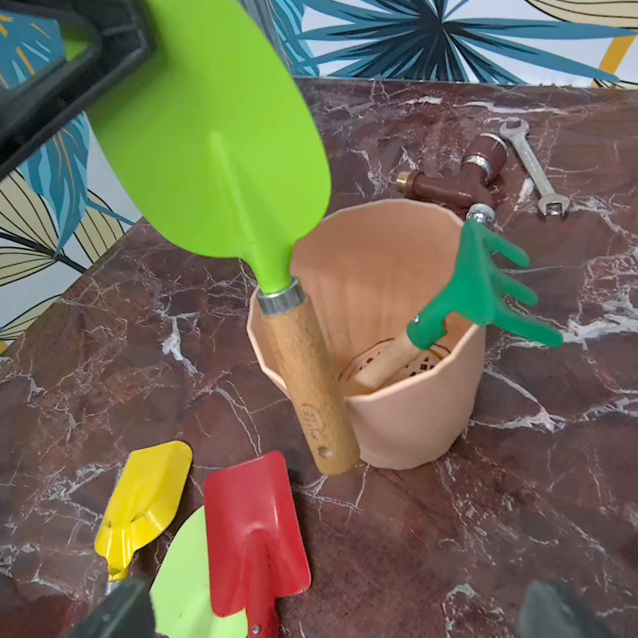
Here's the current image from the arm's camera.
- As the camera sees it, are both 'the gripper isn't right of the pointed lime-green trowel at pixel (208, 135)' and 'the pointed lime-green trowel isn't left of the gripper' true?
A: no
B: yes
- A
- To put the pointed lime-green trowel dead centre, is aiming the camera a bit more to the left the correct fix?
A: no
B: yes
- B
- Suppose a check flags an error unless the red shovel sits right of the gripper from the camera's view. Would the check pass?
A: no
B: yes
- A
